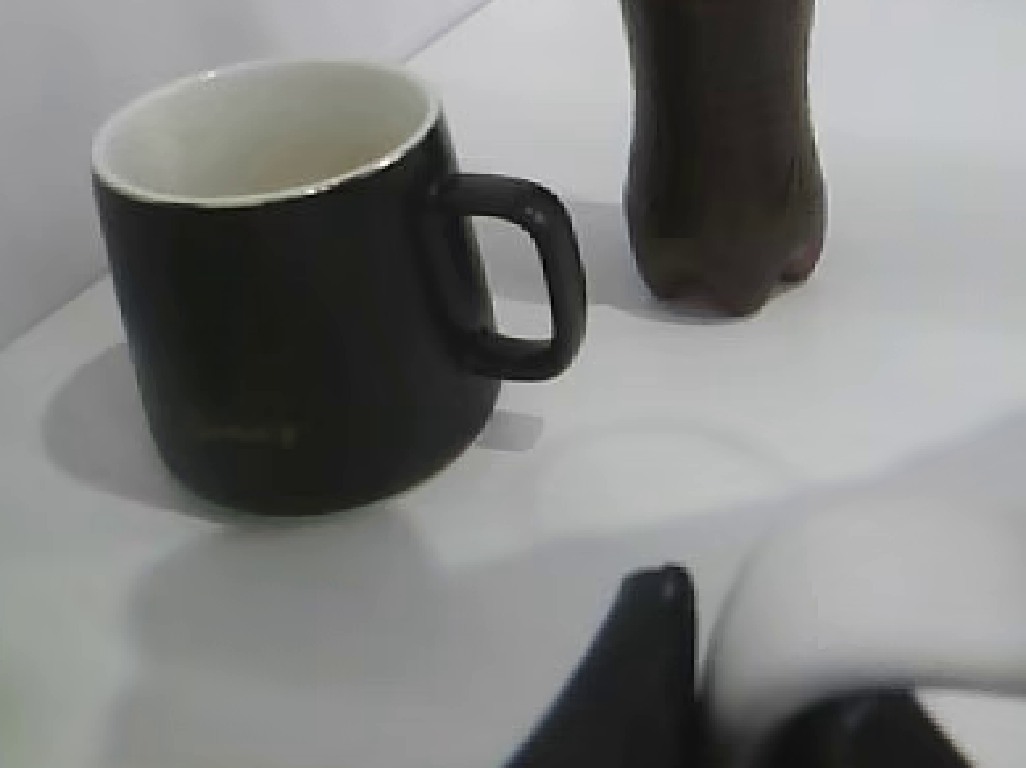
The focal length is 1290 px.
Q: Suppose this picture is shown in an ordinary, unmirrored preview. Does the dark cola bottle @ (716, 25) appear on the right or left side of the white handle?
A: left
Q: With fake shallow focus locked on the nearest part of the scene, which of the dark grey mug or the white handle would look crisper?
A: the white handle
Q: Reading the photo as a north-up map, which of the dark cola bottle @ (716, 25) or the dark grey mug would you reach first when walking in from its northern edge?
A: the dark cola bottle
Q: Seen from the camera, does reaching the dark grey mug from its left put the hand between the white handle and the dark grey mug?
A: no
Q: To spot the dark grey mug near the beginning of an edge-to-edge sweep of the photo, should the sweep begin at the left or right edge?
A: left
